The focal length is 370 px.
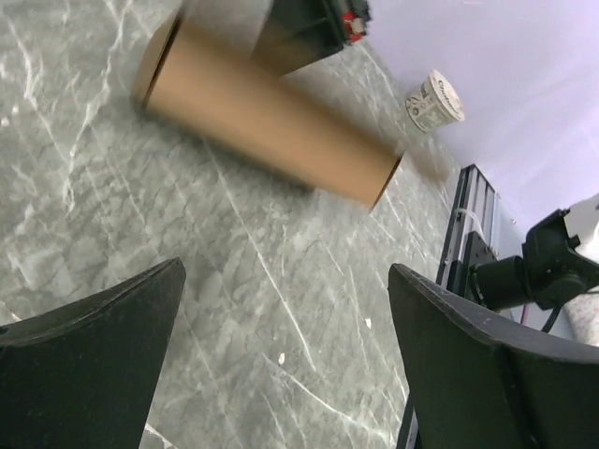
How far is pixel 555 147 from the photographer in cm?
60.9

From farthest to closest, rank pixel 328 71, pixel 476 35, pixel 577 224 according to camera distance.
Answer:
pixel 476 35 → pixel 328 71 → pixel 577 224

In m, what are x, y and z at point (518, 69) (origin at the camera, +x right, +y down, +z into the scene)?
(0.341, -0.244, 0.562)

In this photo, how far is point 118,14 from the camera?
287mm

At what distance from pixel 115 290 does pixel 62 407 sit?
37 millimetres

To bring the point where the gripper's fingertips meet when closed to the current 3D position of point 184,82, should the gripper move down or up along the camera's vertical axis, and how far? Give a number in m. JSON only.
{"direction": "up", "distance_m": 0.106}

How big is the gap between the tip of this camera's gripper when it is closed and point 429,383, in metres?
0.069

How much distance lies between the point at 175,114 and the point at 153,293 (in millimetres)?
156

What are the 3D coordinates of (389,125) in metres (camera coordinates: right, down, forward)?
(0.131, -0.145, 0.525)

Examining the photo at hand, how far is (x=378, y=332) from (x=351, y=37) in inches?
9.85

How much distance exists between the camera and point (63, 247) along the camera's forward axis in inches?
7.92

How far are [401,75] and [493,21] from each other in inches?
5.87

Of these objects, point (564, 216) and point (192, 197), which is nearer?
point (192, 197)

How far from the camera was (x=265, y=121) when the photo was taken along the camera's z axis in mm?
249

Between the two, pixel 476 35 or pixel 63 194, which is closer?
pixel 63 194

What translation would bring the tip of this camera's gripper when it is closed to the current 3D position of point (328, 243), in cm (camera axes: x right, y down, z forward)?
(3.5, -0.2, 19.5)

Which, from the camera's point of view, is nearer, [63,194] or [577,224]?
[63,194]

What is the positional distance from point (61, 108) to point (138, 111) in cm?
5.0

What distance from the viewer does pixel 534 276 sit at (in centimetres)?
41.5

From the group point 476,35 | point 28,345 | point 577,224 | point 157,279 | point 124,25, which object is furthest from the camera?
point 476,35

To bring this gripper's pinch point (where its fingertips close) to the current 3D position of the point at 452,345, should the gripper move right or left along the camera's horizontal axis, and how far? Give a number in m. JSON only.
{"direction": "right", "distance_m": 0.043}

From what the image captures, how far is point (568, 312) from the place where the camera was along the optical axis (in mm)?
703

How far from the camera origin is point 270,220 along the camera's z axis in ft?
1.011

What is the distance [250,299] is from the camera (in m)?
0.266

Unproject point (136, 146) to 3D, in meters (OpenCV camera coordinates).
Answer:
(-0.113, -0.056, 0.253)

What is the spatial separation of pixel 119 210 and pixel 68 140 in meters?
0.052

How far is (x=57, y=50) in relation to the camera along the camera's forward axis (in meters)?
0.242
